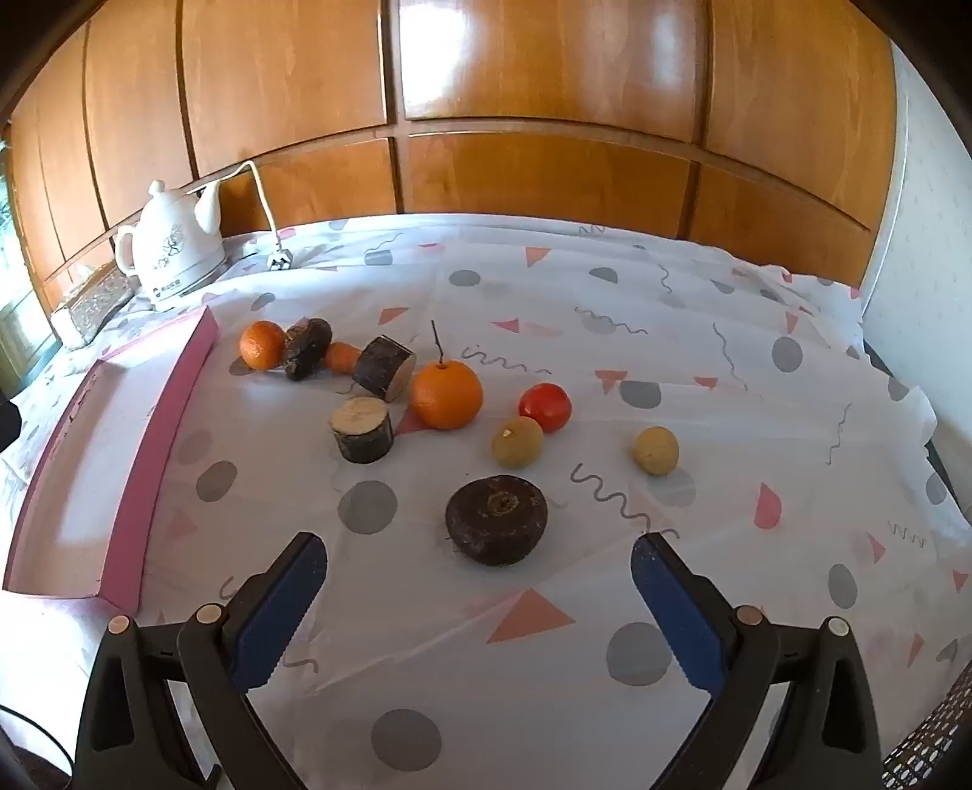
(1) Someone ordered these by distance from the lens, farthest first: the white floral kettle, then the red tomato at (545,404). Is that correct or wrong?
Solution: Correct
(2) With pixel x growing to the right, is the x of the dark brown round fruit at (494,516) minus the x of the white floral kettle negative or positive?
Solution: Positive
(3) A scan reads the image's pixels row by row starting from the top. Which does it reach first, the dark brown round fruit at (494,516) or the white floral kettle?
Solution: The white floral kettle
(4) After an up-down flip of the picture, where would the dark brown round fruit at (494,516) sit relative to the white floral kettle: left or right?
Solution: Right
